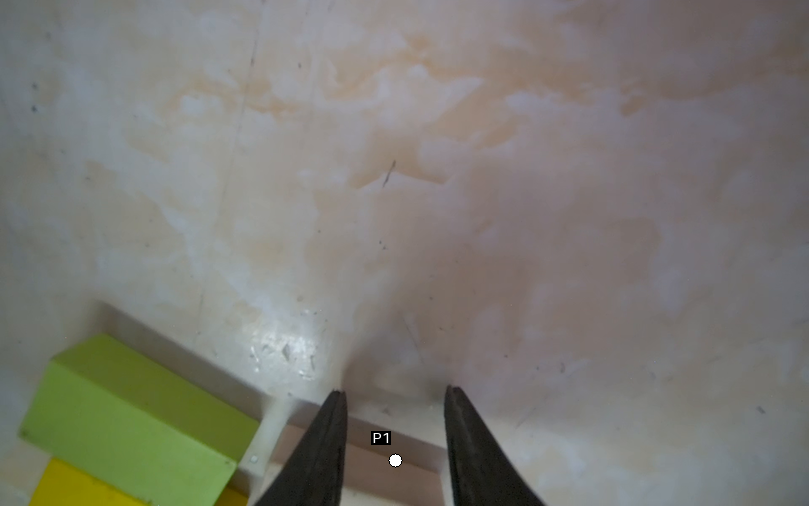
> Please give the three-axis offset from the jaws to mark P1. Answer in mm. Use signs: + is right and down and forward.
0, 26, -2
